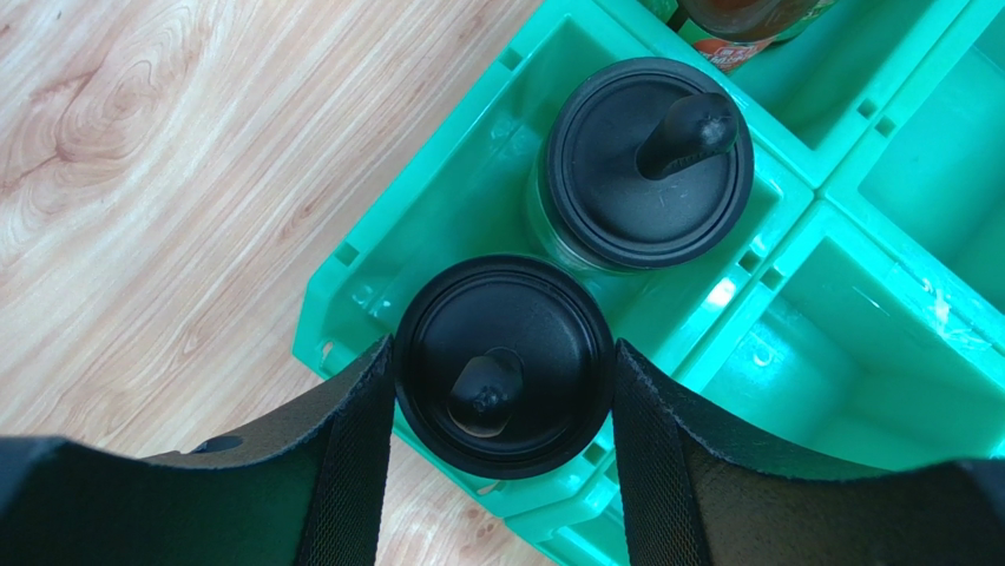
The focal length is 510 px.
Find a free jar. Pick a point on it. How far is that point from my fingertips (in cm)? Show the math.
Where the fingertips would meet: at (507, 350), depth ≈ 14.9 cm
Free jar: at (646, 159), depth ≈ 13.5 cm
Forward = object depth - fingertip depth = 13.5 - 14.9 = -1.4 cm
Right of the fingertips ≈ 3.7 cm
Down from the fingertips ≈ -5.2 cm
Distance = √(forward² + right² + down²) = √((-1.4)² + 3.7² + (-5.2)²) = 6.5 cm
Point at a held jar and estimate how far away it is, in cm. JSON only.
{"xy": [519, 342], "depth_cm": 13.5}
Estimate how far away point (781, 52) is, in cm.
26.0
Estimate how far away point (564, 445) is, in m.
0.137
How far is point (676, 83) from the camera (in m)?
0.145
